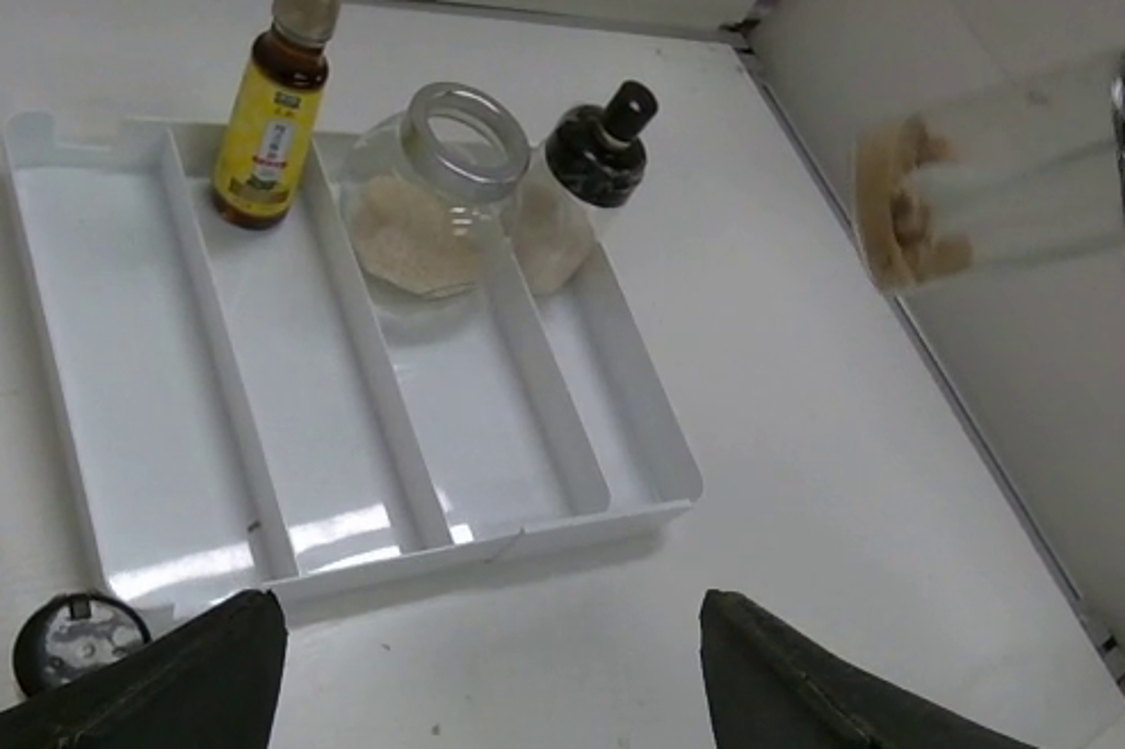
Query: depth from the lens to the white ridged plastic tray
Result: 18.1 in
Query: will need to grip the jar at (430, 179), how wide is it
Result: 3.5 in
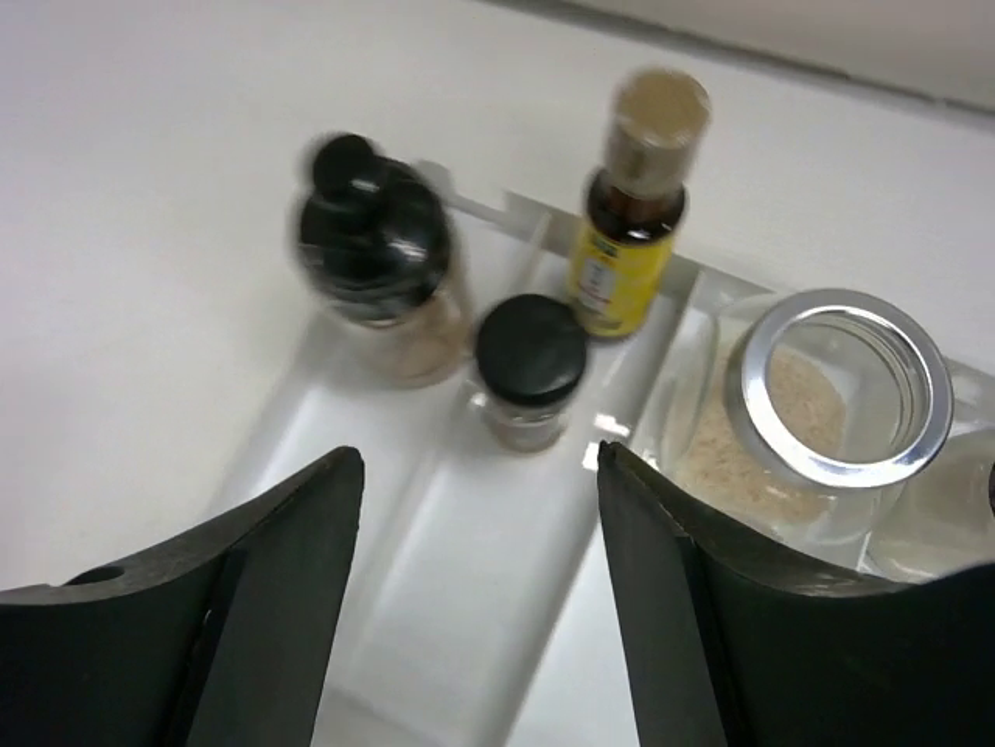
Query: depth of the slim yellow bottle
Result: 7.7 in
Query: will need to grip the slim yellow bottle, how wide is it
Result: 1.4 in
